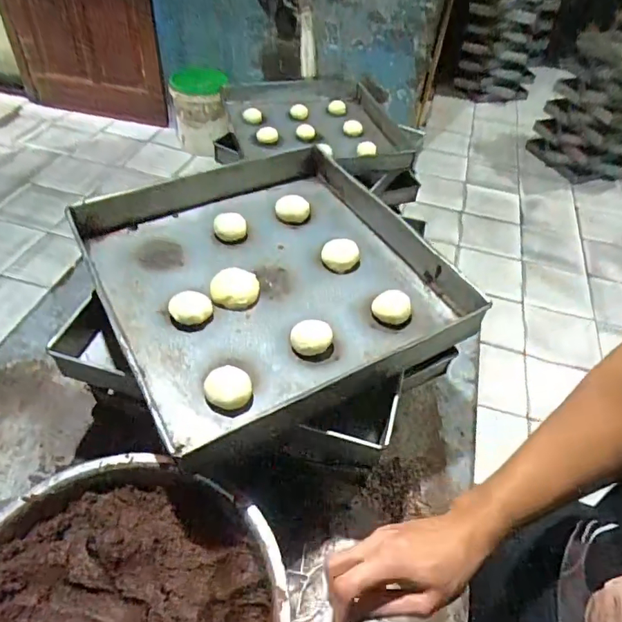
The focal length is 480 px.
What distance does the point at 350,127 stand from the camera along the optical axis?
1.435m

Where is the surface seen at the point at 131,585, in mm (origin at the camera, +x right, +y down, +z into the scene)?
(-185, 282, 497)

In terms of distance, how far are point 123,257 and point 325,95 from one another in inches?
44.93

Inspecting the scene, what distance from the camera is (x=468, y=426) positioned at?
2.592 ft

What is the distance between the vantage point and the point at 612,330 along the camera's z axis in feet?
7.253

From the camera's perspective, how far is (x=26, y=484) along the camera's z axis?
2.268ft

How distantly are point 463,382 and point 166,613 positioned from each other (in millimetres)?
590

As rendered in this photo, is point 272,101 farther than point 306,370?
Yes

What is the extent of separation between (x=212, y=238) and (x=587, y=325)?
6.635 feet

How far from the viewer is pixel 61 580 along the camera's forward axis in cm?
51.1

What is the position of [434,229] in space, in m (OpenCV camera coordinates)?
(0.683, -0.453, 2.673)

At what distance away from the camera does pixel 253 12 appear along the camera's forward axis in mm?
2462

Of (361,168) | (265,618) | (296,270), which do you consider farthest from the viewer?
(361,168)

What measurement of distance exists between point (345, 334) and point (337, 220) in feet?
0.796

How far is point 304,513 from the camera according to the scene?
2.188 ft

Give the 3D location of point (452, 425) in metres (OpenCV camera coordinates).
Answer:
(0.230, 0.186, 0.786)

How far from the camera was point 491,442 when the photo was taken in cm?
174.0

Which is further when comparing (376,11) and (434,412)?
(376,11)

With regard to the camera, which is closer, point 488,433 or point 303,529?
point 303,529

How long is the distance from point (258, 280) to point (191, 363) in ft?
0.545

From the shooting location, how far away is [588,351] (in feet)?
6.802

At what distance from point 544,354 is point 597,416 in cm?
174.2

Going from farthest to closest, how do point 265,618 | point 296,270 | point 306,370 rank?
point 296,270, point 306,370, point 265,618
